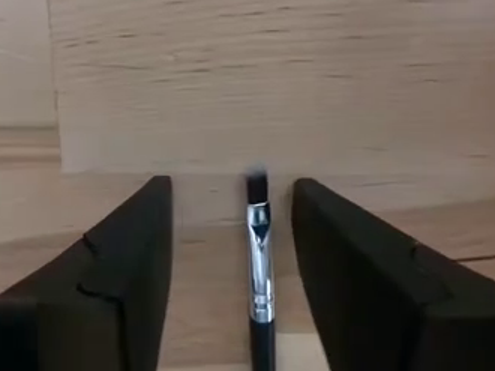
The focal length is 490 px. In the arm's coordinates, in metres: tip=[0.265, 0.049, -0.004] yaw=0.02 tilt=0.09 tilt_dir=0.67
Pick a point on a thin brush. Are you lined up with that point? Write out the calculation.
Thin brush: at (257, 274)
Spot straight below the gripper: (227, 199)
Offset right in the picture ≈ 0.008 m
Offset up in the picture ≈ -0.021 m
Picture right, in the arm's axes = (cos(yaw), sin(yaw)) = (cos(0.02), sin(0.02)) = (1.000, 0.020)
Picture up, in the arm's axes = (-sin(yaw), cos(yaw)) = (-0.020, 1.000)
Move = offset right * picture right + offset up * picture up = 0.008 * (1.000, 0.020) + (-0.021) * (-0.020, 1.000) = (0.008, -0.021) m
New position = tip + move = (0.265, 0.049) + (0.008, -0.021) = (0.273, 0.028) m
Distance to move = sqrt(0.008^2 + (-0.021)^2) = 0.022 m
Lined up (within 0.02 m)? 0.022 >= 0.02, so no
